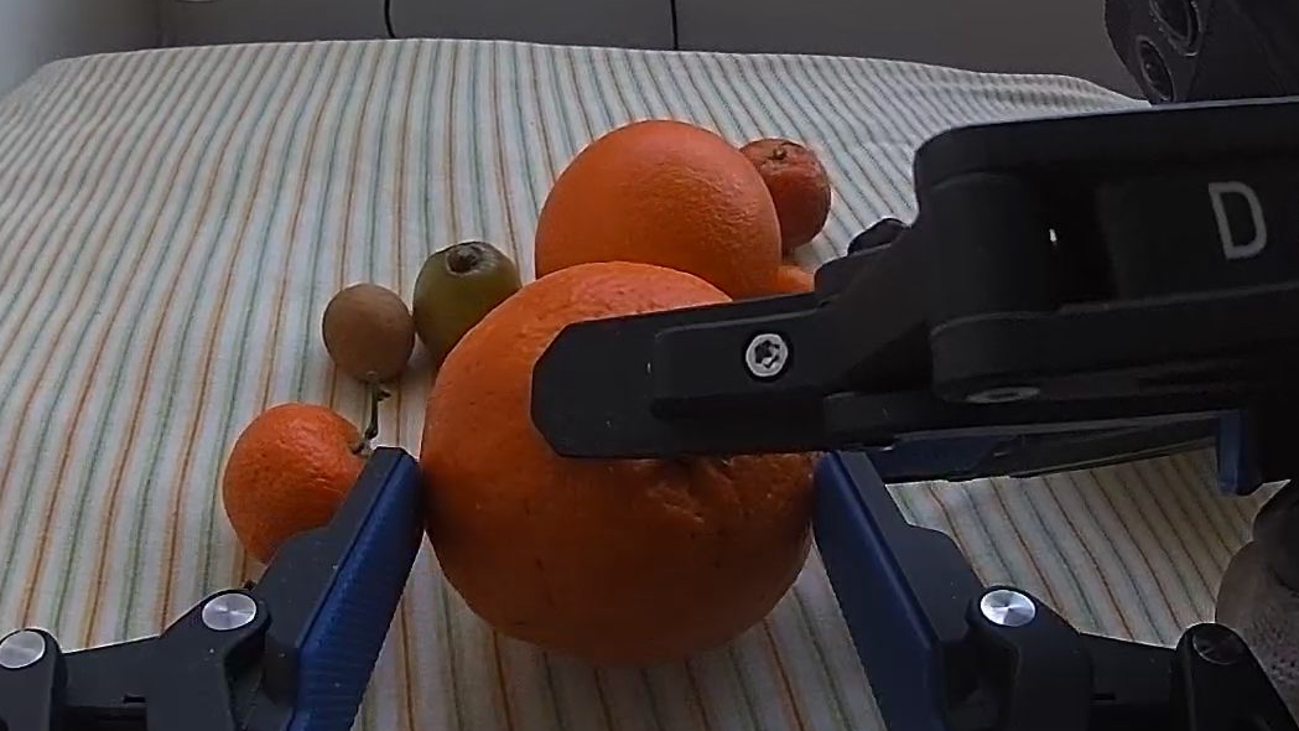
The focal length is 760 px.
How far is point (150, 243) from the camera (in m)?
0.228
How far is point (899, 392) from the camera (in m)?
0.065
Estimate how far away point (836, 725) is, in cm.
13.1
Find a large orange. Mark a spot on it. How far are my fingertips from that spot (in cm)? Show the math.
Where the fingertips would meet: at (618, 463), depth ≈ 13.1 cm
Large orange: at (658, 191), depth ≈ 17.9 cm
Ahead = object depth − fingertip depth = 17.9 − 13.1 = 4.8 cm
Right of the fingertips ≈ 0.9 cm
Down from the fingertips ≈ -5.2 cm
Straight-line distance = √(ahead² + right² + down²) = √(4.8² + 0.9² + (-5.2)²) = 7.1 cm
